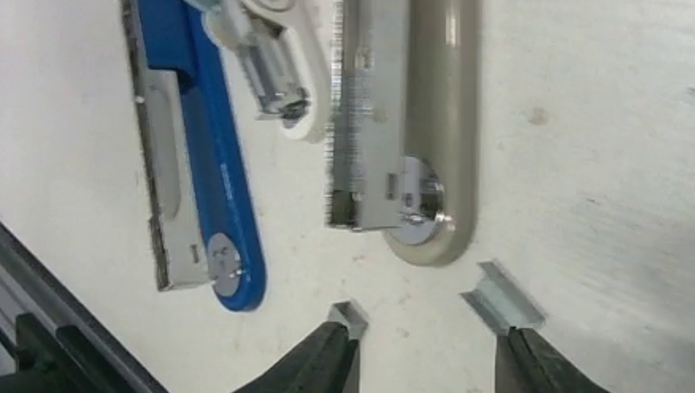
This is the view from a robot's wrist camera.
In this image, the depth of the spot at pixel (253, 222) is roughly 12.0 in.
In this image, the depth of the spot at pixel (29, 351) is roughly 21.3 in.
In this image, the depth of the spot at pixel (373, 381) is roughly 9.8 in.
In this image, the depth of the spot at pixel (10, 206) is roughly 23.6 in.
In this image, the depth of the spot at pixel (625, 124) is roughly 6.5 in.
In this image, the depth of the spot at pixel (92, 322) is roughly 19.2 in.
